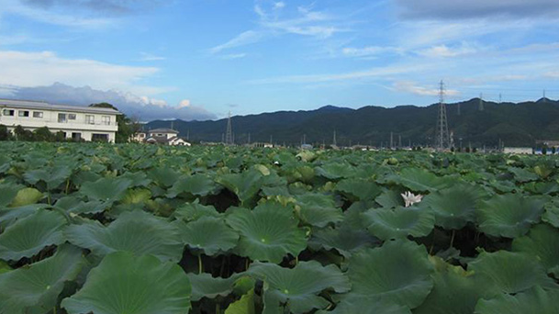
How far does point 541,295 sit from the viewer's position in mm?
908

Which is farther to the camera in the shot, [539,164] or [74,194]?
[539,164]

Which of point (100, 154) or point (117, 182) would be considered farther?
point (100, 154)

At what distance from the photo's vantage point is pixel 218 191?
2640 mm

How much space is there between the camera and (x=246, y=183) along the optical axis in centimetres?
253

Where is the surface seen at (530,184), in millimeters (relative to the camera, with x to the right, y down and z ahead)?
(1590, 172, 3035)

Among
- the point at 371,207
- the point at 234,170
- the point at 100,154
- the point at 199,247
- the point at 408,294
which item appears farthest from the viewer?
the point at 100,154

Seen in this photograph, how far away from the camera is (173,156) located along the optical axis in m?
6.63

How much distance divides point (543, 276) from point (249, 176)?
5.39ft

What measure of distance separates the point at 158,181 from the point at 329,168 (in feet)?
4.07

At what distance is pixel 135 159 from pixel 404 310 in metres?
5.31

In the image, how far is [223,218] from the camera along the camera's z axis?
1693mm

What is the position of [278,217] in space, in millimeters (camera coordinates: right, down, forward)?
(-4, 214, 1677)

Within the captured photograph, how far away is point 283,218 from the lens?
1.67 metres

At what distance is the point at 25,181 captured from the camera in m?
3.35

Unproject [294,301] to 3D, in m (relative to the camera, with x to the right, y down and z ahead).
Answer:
(0.03, 0.34, 1.11)

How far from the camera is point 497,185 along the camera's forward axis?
277cm

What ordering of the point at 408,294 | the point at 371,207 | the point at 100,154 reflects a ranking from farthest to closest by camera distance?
1. the point at 100,154
2. the point at 371,207
3. the point at 408,294

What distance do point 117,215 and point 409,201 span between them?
148 cm

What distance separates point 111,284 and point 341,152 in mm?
9524

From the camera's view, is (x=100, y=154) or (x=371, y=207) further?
(x=100, y=154)

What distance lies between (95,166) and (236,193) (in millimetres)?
1990

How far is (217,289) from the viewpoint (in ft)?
3.98
